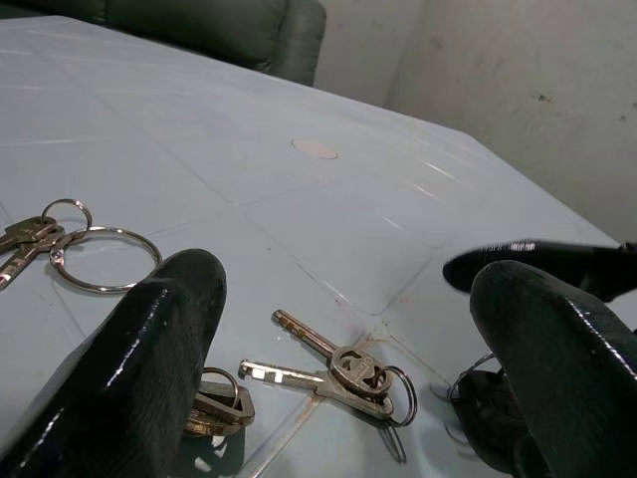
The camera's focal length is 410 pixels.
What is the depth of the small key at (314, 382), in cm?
15.8
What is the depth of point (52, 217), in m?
0.177
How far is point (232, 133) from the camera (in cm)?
37.7
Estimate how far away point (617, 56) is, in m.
0.775
